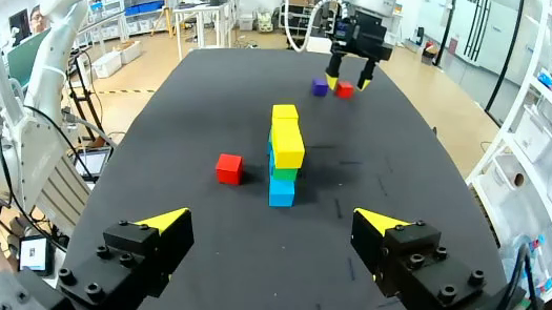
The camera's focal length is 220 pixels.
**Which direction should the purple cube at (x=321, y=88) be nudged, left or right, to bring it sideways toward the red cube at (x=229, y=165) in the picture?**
left

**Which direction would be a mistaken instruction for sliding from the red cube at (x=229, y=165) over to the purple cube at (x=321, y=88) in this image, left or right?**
left

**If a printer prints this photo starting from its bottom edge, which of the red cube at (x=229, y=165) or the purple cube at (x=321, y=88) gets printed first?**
the red cube

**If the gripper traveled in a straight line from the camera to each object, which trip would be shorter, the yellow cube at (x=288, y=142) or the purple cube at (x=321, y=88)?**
the yellow cube

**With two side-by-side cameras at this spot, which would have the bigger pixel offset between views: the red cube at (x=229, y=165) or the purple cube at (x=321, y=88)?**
the red cube

